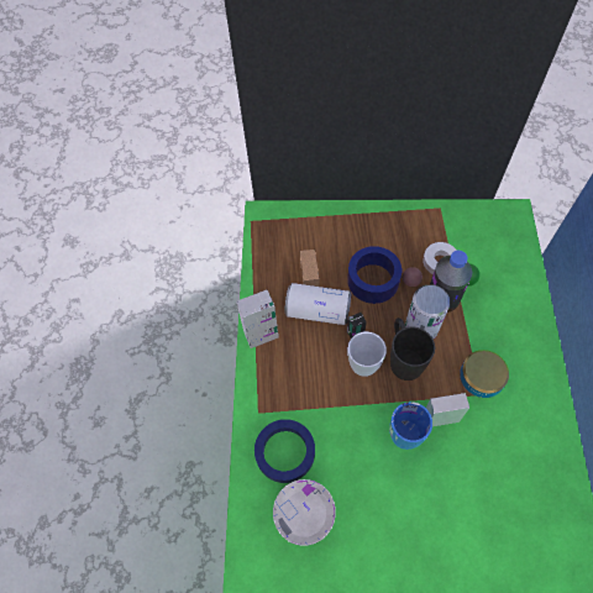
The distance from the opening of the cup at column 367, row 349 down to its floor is 2.7 inches.
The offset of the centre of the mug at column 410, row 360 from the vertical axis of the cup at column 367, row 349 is 3.2 inches.
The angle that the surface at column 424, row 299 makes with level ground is 0°.
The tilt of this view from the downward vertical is 28°.
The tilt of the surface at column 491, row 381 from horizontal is 0°.
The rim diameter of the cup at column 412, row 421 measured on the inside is 2.5 inches.
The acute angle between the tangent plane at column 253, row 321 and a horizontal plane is 90°.
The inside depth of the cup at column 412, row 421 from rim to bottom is 3.0 inches.
